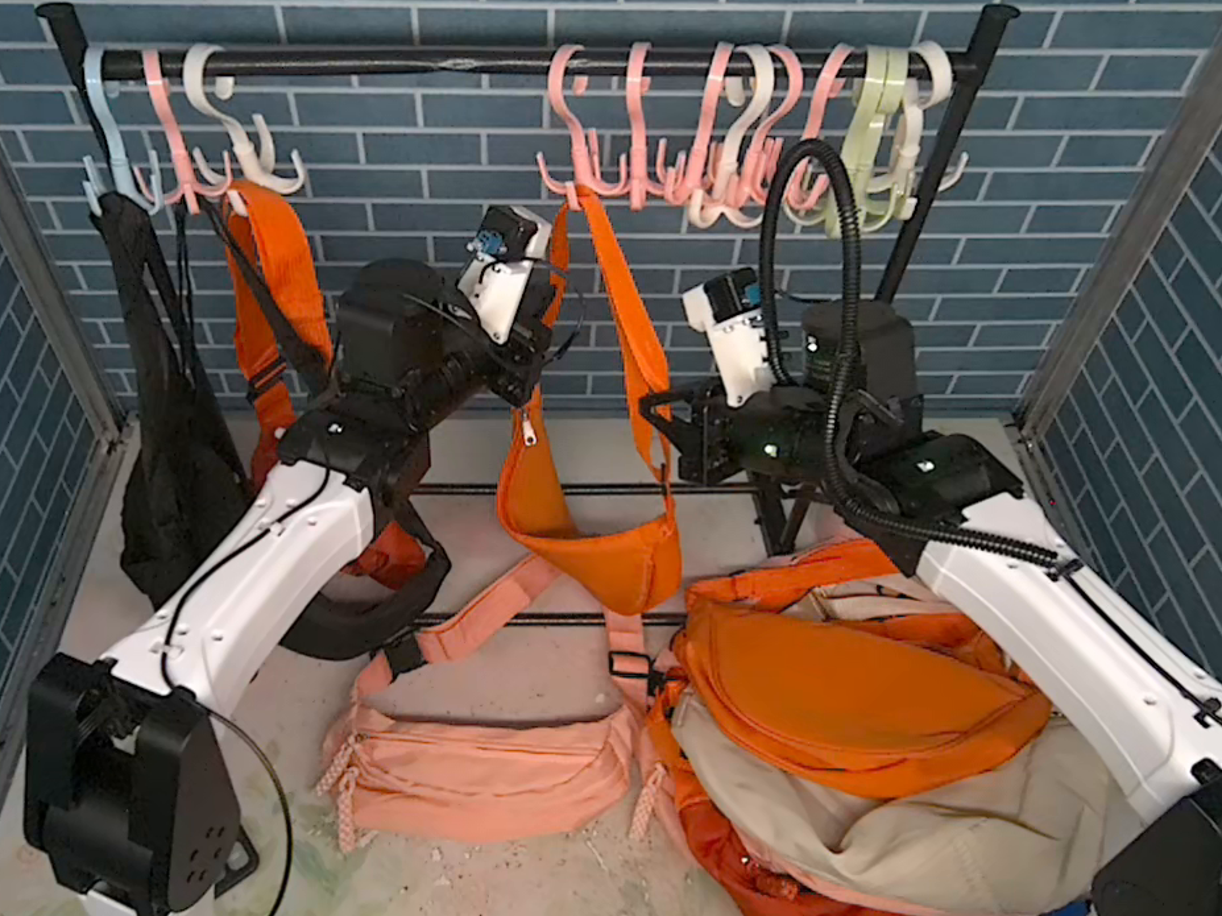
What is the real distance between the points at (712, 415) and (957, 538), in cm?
19.5
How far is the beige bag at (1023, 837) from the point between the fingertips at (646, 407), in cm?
41.7
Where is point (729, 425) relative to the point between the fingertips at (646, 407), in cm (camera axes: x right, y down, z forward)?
5.0, 2.1, -8.7
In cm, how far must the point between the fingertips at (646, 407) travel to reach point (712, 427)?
10.7
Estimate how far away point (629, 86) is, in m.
0.65
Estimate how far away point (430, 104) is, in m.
0.95
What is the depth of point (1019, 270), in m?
1.11
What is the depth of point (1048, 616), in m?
0.51
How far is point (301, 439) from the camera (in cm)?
61.9
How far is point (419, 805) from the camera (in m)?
0.87
